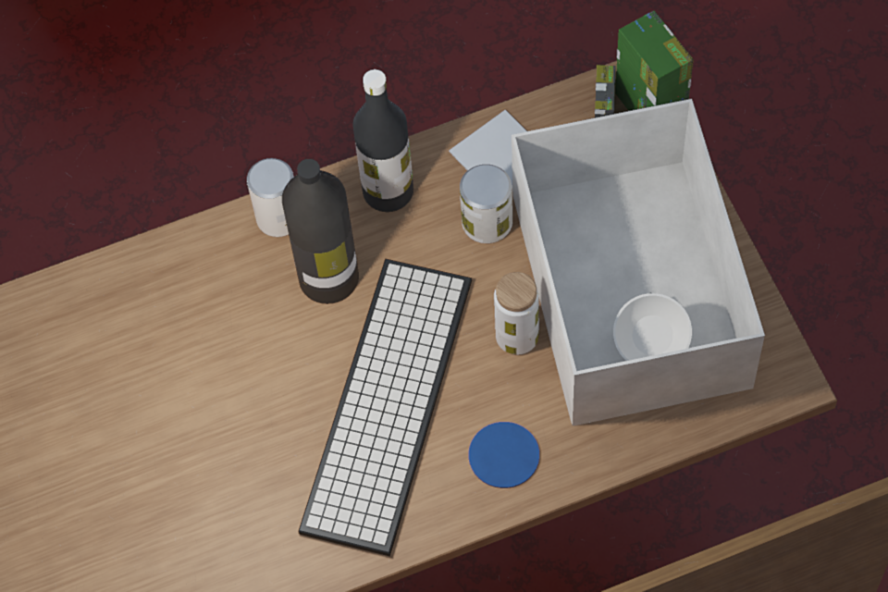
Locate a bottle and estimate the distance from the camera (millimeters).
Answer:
(320, 234), 2922 millimeters

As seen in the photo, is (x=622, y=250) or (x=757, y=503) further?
(x=757, y=503)

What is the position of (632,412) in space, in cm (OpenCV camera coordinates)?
(26.2, 16.2, 300.6)

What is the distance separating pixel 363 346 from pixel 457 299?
151mm

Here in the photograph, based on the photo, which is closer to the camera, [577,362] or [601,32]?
[577,362]

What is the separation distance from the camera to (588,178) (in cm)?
317.4

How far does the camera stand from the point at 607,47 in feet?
14.042

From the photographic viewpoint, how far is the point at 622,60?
3146mm

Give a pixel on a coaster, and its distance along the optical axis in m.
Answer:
(503, 454), 2.986 m

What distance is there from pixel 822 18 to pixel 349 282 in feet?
5.228

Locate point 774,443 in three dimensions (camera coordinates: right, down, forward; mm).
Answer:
(595, 266, 3883)

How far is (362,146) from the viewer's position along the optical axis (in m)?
3.025

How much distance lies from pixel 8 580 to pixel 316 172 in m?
0.700

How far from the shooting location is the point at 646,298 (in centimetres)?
300.5

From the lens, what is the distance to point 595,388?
2.910 m

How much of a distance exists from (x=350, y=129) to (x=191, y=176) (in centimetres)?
32.2

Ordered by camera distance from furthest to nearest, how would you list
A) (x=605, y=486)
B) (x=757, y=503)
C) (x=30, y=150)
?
(x=30, y=150) → (x=757, y=503) → (x=605, y=486)

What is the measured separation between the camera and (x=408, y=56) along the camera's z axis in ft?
14.069

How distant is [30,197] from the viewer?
13.698ft
